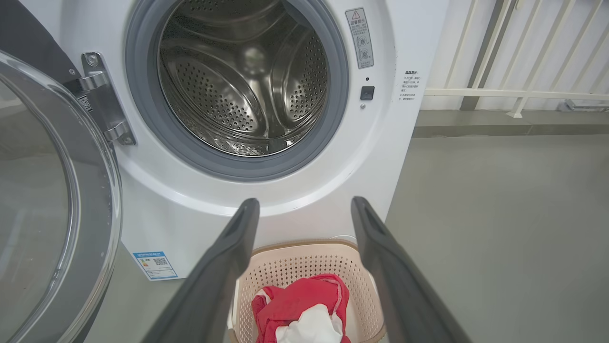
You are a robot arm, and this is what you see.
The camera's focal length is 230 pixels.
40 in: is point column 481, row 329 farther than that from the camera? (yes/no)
no
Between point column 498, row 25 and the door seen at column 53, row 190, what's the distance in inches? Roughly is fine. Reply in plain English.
Straight-line distance, point column 498, row 25 to the door seen at column 53, row 190: 67 in.
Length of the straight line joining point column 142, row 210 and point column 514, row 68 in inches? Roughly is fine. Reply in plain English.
distance from point column 142, row 210 to point column 514, row 68 is roughly 70 in
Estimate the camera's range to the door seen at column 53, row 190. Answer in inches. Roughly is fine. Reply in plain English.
Along the camera's viewing axis, the door seen at column 53, row 190 is 9 in out.
